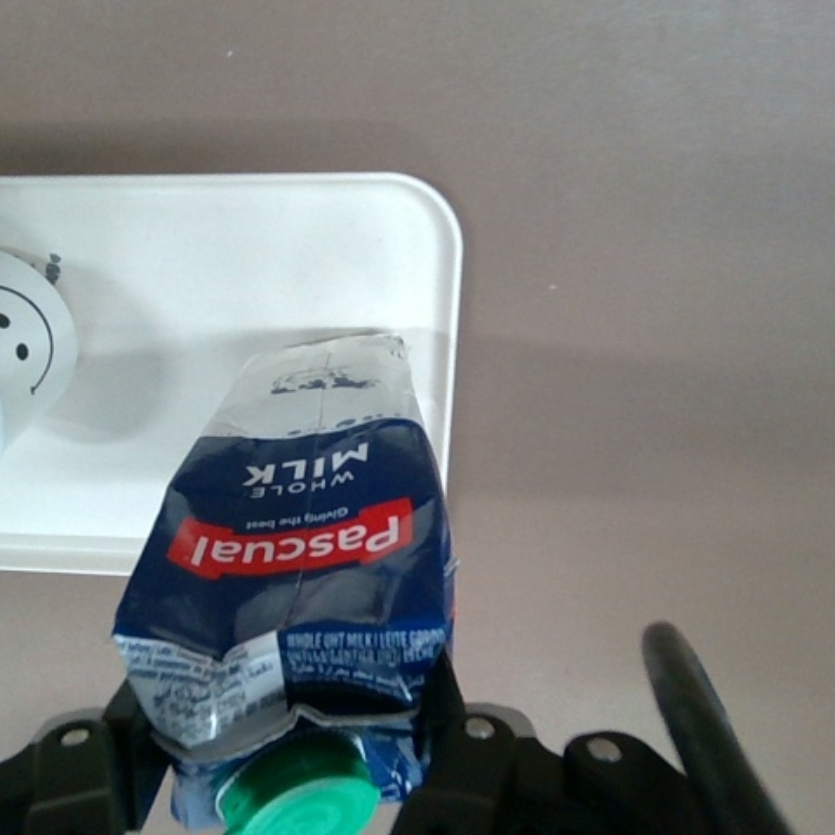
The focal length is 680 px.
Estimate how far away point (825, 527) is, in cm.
35.9
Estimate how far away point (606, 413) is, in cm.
33.8
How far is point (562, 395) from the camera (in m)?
0.336
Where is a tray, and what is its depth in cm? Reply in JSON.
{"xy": [190, 273], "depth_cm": 31.6}
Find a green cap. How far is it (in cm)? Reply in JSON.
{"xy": [310, 787], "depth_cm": 11.9}
